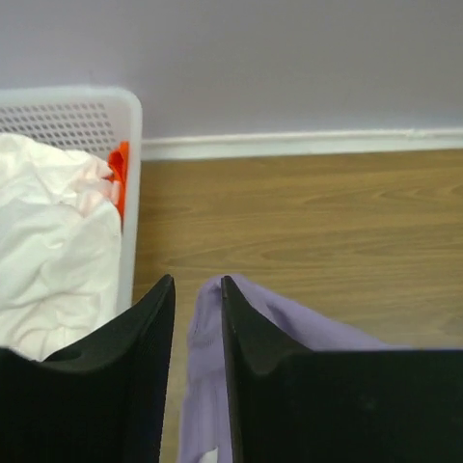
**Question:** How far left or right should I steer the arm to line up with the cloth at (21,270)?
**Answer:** 19.3cm left

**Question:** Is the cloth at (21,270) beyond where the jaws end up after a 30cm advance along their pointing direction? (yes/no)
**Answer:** no

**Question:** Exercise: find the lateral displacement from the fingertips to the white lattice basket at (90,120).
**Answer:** 14.5cm left

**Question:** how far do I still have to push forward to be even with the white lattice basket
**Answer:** approx. 33.0cm

